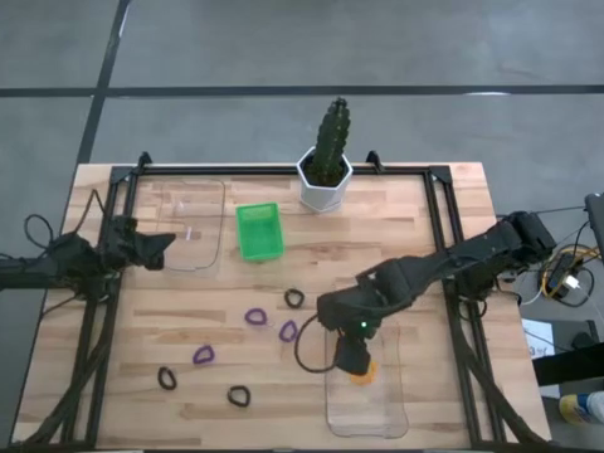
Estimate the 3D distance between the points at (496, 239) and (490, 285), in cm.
30.2
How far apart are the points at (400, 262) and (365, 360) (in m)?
0.20
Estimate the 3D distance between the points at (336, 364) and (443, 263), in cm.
25.8
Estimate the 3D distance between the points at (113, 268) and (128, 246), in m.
0.07
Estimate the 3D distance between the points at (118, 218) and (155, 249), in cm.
10.8
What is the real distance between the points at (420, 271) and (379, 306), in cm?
8.7
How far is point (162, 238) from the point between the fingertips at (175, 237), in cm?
2.6
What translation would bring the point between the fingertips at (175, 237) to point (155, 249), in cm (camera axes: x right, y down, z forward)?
-3.6, 2.5, -2.0
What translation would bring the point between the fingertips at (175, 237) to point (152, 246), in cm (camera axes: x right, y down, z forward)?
-4.3, 1.8, -1.4
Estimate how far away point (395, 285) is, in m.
0.63
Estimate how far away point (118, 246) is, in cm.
75.0
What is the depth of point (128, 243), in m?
0.79
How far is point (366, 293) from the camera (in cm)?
66.8
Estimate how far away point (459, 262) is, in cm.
63.0
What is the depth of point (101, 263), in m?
0.82
